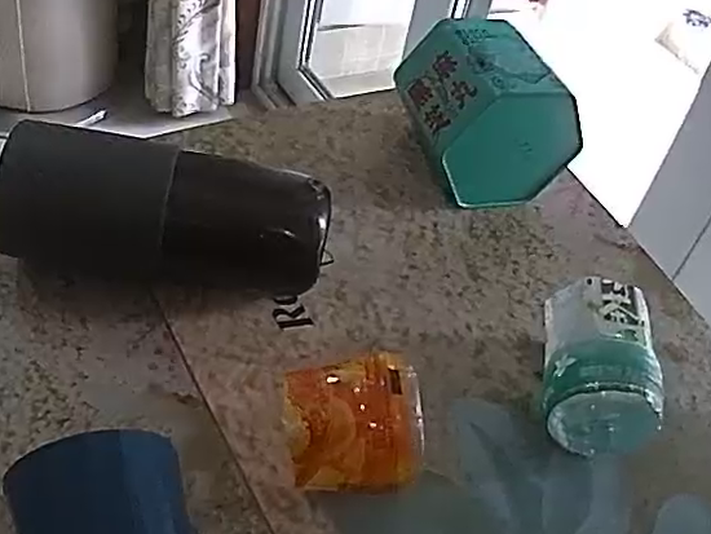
If a vertical crop line were drawn between the orange jar at (360, 423) and the green-white bottle at (599, 358), which side, left or right, should you keep to retain the orange jar at (360, 423)?
[A] right [B] left
-> B
Would a robot that believes the orange jar at (360, 423) is further right than the green-white bottle at (599, 358) in this view be mistaken?
[A] no [B] yes
-> B
If you stood opposite the camera facing the lens, which side is the green hexagonal tin at (489, 126) on, left or right?
[A] left [B] right
-> A
If this image loads line by line from the top down, which of the big black tumbler at (159, 216) or the green-white bottle at (599, 358) appears on screen first?
[A] the big black tumbler [B] the green-white bottle
-> A
Measuring x from the photo's centre, increasing to the right, is the big black tumbler at (159, 216)'s horizontal error positive or negative?
[A] negative [B] positive
-> A
